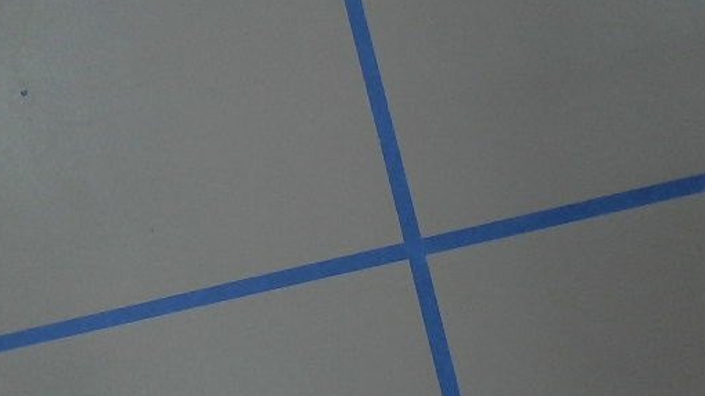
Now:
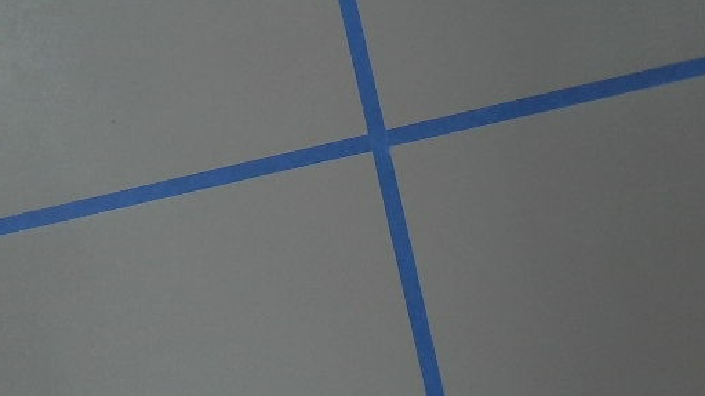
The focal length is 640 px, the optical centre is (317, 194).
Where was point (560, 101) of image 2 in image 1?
[597, 209]
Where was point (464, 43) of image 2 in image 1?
[497, 151]
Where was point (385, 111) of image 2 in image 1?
[421, 219]
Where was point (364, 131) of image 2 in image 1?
[400, 239]
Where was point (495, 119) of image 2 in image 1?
[532, 227]
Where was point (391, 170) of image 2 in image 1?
[427, 278]
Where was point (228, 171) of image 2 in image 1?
[265, 280]
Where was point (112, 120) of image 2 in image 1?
[151, 229]
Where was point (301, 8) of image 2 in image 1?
[335, 118]
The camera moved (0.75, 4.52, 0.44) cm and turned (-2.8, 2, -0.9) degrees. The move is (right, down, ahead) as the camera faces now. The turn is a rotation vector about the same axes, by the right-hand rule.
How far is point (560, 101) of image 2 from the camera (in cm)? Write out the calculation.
In image 1: (597, 209)
Lens distortion: small
Without the rotation = (597, 209) rotated by (2.8, -2, 0.9) degrees = (571, 182)
Parallax in y = 182 − 101 = 81 px
Pixels from centre = 182 − 194 = -12 px
Depth = (focal length × move down − pixels from centre × move ahead) ÷ parallax = (640 × 4.52 − (-12) × 0.44) ÷ 81 = (2892.8 − (-5.28)) ÷ 81 = 2898.08 ÷ 81 = 35.8 cm
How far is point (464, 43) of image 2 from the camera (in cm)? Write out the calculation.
In image 1: (497, 151)
Lens distortion: small
Without the rotation = (497, 151) rotated by (2.8, -2, 0.9) degrees = (475, 123)
Parallax in y = 123 − 43 = 80 px
Pixels from centre = 123 − 194 = -71 px
Depth = (focal length × move down − pixels from centre × move ahead) ÷ parallax = (640 × 4.52 − (-71) × 0.44) ÷ 80 = (2892.8 − (-31.24)) ÷ 80 = 2924.04 ÷ 80 = 36.6 cm
